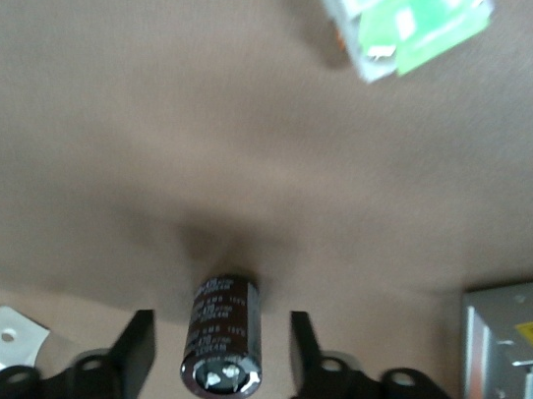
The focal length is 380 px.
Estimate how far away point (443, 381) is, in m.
0.194
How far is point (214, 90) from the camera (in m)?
0.132
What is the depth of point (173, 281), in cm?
16.8
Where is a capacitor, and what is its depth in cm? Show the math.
Pixel: (222, 336)
Endpoints: (187, 338), (260, 338)
Apparent size = 260 - 187 = 73 px
Actual size: about 2.8 cm
Depth = focal length * actual size / apparent size = 380 * 2.8 / 73 = 14.6 cm
